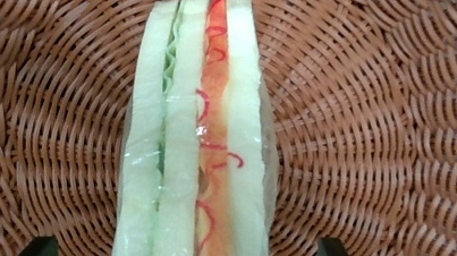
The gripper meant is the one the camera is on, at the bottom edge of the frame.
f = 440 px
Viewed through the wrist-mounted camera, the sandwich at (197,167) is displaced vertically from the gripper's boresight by 3.4 cm up.
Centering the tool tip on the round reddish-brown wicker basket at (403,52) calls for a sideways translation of 10.3 cm right.
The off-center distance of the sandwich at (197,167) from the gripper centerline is 0.3 cm right.
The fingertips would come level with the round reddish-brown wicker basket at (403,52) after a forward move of 7.0 cm.
